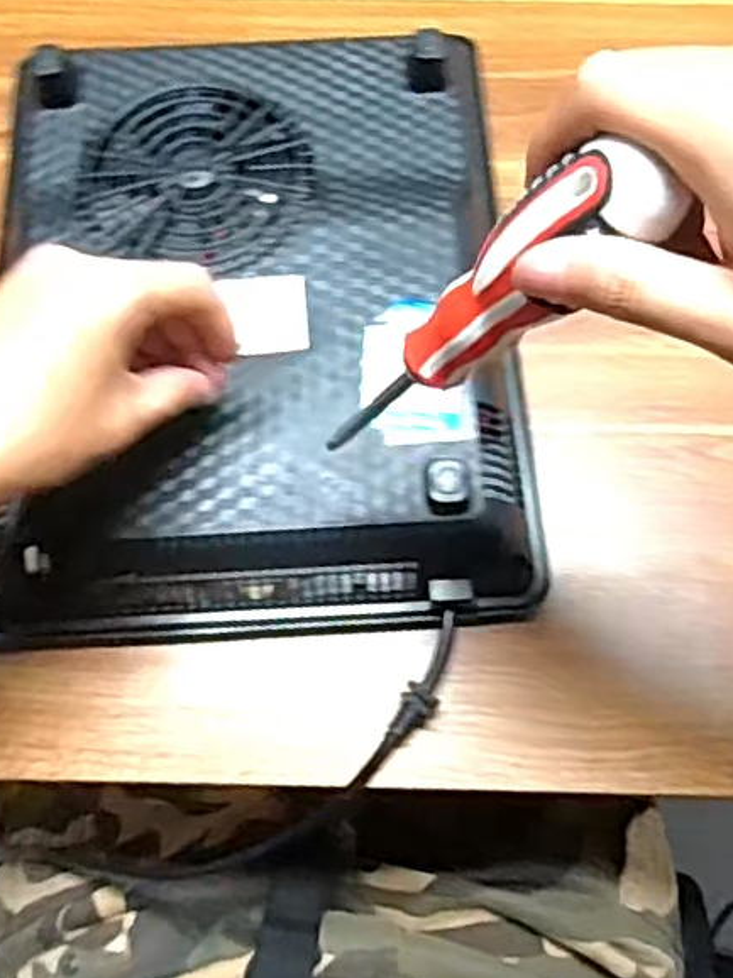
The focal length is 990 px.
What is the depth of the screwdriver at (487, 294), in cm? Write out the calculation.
Edge pixels: (327, 443), (689, 191)
Real size parallel to the image plane ≈ 13.4 cm
Apparent size = √((689 − 327)² + (443 − 191)²) = 441 px
Distance = focal length × real size ÷ apparent size = 990 × 13.4 ÷ 441 = 30.1 cm
